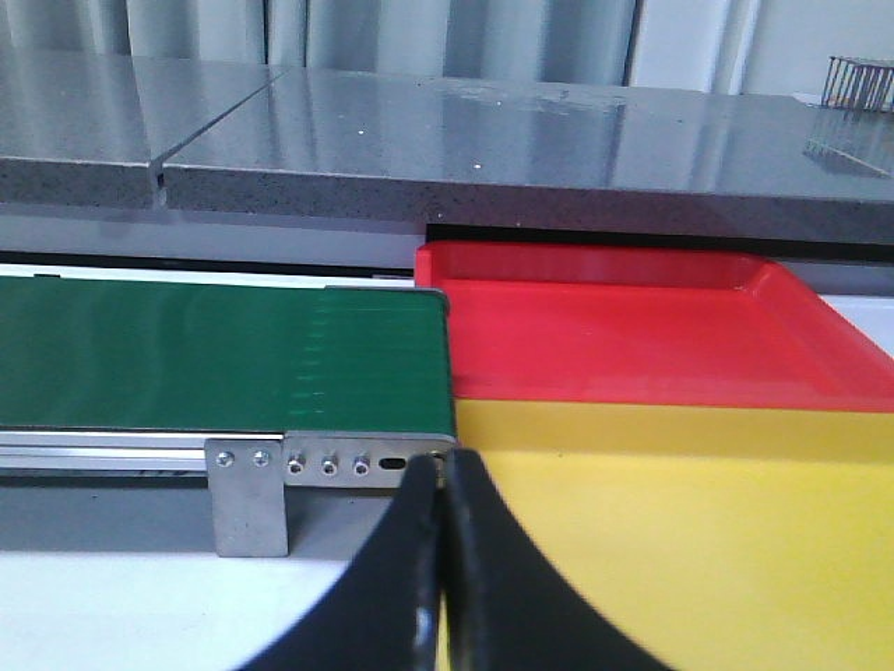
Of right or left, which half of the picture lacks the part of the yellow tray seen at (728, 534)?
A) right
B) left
B
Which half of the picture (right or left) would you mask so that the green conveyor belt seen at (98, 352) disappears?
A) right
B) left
B
